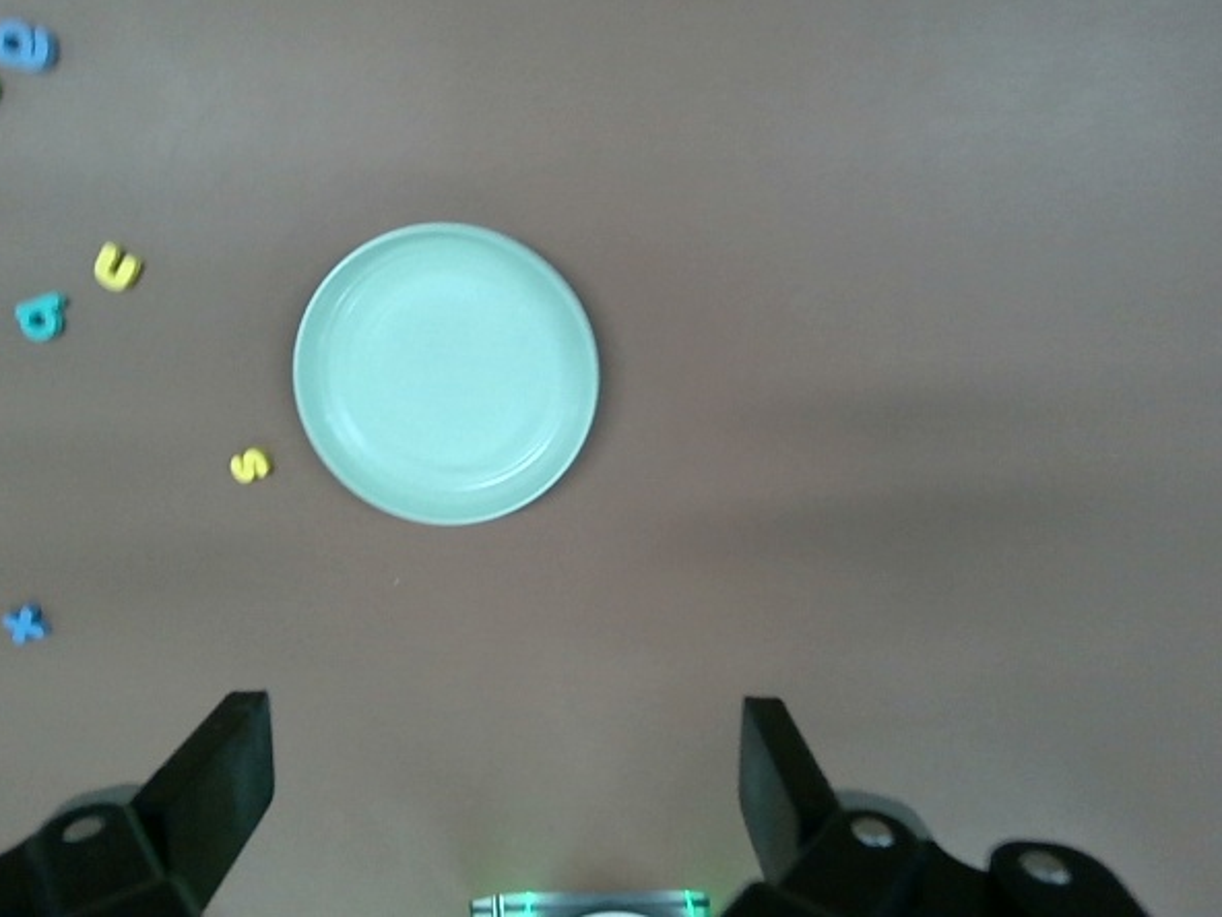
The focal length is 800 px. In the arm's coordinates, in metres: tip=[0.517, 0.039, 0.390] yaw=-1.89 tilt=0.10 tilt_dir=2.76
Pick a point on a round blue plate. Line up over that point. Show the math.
Round blue plate: pixel (444, 348)
Where the gripper would land: (548, 388)
Error right in the picture ~ -0.068 m
Error up in the picture ~ 0.028 m
Picture right, in the arm's axes = (cos(yaw), sin(yaw)) = (cos(-1.89), sin(-1.89)) = (-0.314, -0.949)
Picture up, in the arm's axes = (-sin(yaw), cos(yaw)) = (0.949, -0.314)
Move = error right * picture right + error up * picture up = -0.068 * (-0.314, -0.949) + 0.028 * (0.949, -0.314) = (0.048, 0.056) m
Target = tip + move = (0.517, 0.039) + (0.048, 0.056) = (0.565, 0.095) m
Distance to move = sqrt(0.048**2 + 0.056**2) = 0.074 m
Already lined up (within 0.02 m)? 0.074 >= 0.02, so no
